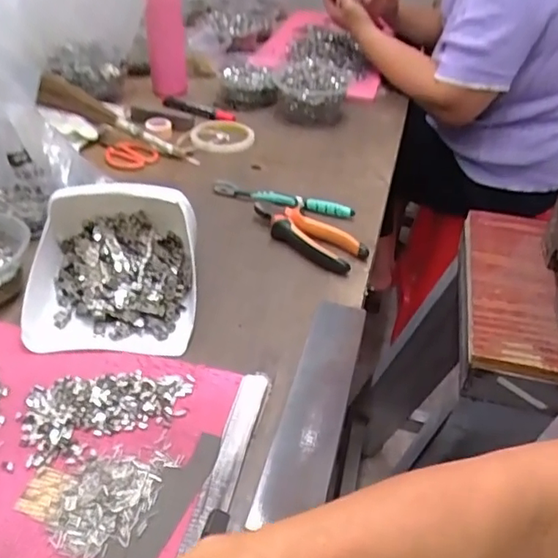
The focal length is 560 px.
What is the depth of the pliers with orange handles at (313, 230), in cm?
65.6
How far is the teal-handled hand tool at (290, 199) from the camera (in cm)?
72.4
